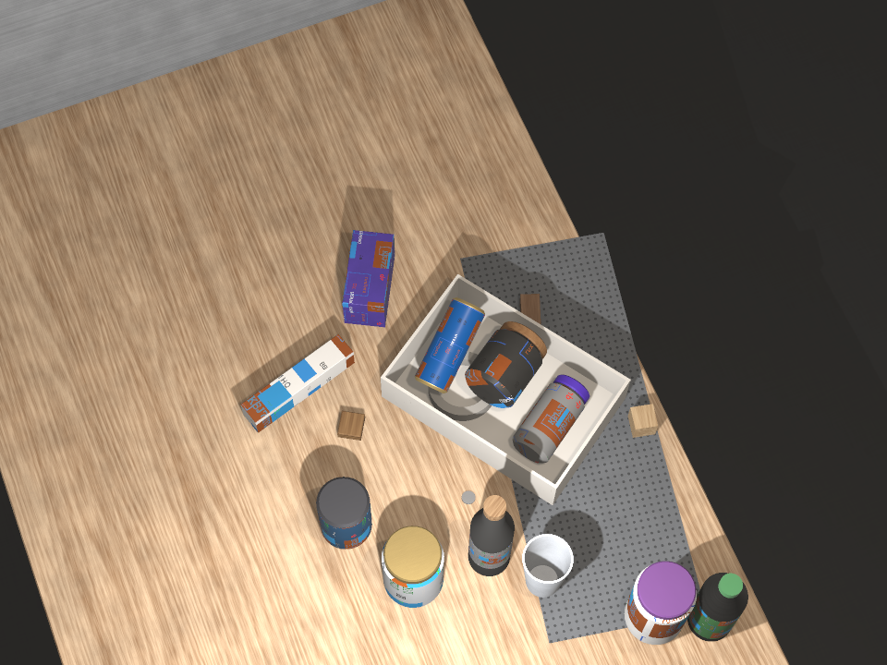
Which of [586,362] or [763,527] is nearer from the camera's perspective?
[586,362]

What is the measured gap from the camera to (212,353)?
8.374 ft

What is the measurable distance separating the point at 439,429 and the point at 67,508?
0.546 metres

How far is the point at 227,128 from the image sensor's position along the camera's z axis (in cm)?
270.7

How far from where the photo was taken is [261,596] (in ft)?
7.888

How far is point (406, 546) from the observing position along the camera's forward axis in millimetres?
2300

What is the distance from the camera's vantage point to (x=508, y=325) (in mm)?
2472

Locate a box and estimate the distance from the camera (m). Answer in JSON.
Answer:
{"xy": [297, 383], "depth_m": 2.486}

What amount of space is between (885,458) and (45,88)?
1.631m

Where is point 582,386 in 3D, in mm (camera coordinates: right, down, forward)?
(201, 78, 2473)

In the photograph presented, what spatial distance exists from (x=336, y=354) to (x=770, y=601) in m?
1.008

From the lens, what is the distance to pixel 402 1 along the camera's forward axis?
2807mm

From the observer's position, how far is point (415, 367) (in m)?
2.542

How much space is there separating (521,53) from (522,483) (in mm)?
1293

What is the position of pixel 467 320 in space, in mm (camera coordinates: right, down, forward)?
(34, -18, 2456)

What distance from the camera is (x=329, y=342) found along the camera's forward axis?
251.3 centimetres

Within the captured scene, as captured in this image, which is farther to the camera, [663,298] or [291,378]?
[663,298]
